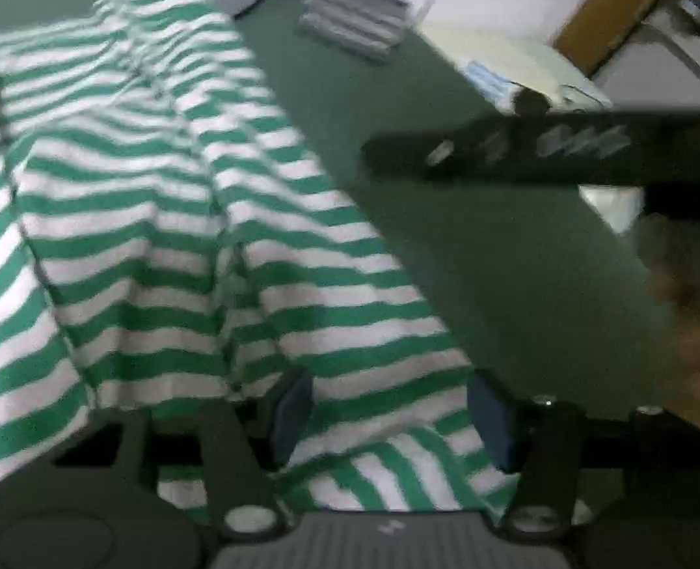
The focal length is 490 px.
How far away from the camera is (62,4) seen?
290 millimetres

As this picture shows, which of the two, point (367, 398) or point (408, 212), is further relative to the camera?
point (408, 212)

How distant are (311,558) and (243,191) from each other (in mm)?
176

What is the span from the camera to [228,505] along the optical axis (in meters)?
0.064

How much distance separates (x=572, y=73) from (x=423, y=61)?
87.2cm

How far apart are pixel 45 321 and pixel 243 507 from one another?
127mm

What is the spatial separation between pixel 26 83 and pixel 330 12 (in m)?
0.296

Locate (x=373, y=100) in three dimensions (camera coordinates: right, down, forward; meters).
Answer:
(0.017, -0.145, 0.363)

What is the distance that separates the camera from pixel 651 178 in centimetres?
10.2

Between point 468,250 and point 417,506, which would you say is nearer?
point 417,506

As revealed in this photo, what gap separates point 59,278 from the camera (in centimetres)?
16.0

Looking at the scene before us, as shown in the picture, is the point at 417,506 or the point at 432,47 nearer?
the point at 417,506

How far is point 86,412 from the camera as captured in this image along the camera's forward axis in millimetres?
139

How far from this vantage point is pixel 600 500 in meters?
0.220

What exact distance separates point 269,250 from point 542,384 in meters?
0.174

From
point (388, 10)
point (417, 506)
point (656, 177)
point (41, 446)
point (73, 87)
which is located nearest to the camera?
point (656, 177)

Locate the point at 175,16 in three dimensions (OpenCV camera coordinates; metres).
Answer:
(-0.129, -0.186, 0.289)

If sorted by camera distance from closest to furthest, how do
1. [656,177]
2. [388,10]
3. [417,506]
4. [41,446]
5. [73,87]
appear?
[656,177] < [41,446] < [417,506] < [73,87] < [388,10]

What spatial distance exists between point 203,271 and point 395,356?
0.090 meters

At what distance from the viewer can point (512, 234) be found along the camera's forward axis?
33.3cm

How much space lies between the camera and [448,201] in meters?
0.324

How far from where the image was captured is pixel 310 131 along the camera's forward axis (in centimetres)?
31.0

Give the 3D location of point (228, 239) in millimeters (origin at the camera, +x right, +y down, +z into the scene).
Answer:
(-53, -19, 204)
